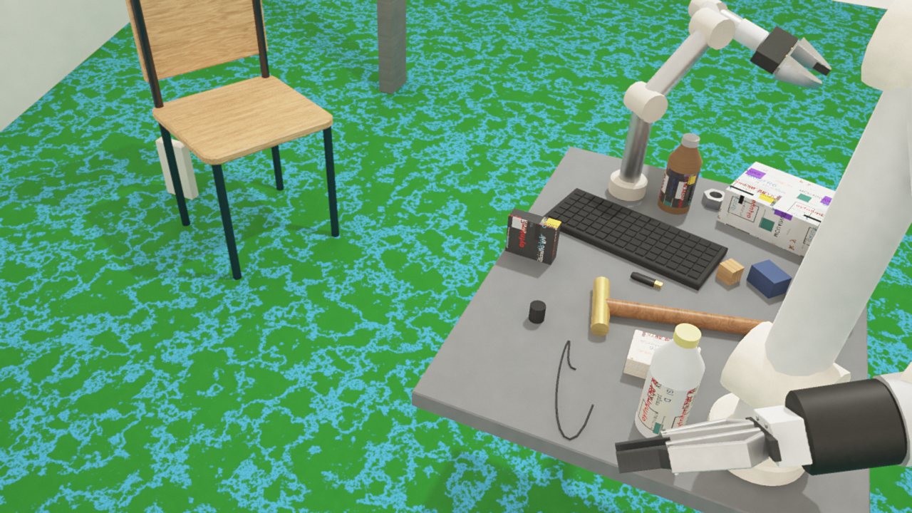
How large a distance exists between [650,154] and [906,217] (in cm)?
249.7

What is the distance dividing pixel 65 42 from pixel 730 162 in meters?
3.117

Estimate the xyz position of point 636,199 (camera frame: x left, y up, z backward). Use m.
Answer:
(-0.343, 0.108, -1.400)

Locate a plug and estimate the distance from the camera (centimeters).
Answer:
(645, 280), 120.4 centimeters

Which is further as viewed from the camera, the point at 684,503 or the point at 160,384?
the point at 160,384

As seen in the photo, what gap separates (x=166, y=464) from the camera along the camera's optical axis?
1831 mm

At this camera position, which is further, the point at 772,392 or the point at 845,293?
the point at 772,392

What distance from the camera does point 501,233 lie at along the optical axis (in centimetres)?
265.7

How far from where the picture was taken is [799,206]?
128.4 cm

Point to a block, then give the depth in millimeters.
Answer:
[769, 278], 1182 millimeters

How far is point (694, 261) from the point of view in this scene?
4.053 ft

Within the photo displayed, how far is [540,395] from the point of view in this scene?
1012 millimetres

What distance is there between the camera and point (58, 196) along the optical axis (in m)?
2.739

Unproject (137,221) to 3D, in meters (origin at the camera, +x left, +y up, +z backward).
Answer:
(1.136, 0.123, -2.631)

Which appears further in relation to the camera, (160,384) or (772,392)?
(160,384)

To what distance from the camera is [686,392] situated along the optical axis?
896 millimetres

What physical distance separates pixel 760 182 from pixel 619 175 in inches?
9.93

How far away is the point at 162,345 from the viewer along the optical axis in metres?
2.153

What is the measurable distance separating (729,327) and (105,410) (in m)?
1.619
